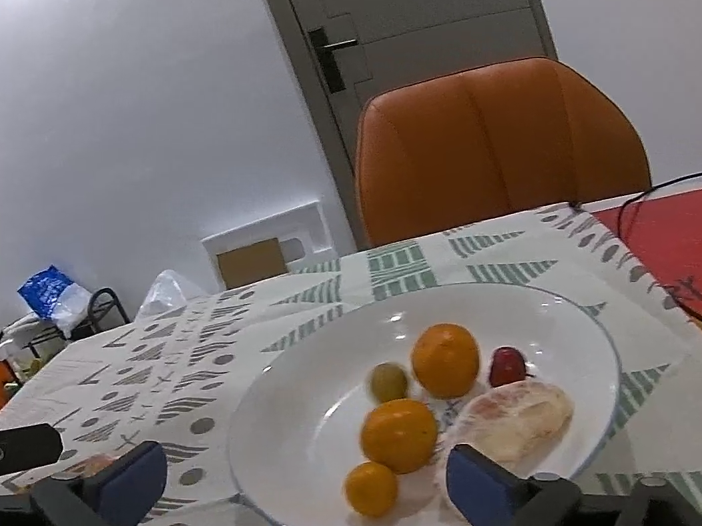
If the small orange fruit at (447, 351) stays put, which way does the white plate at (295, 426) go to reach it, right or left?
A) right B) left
A
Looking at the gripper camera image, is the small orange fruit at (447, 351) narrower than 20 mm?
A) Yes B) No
B
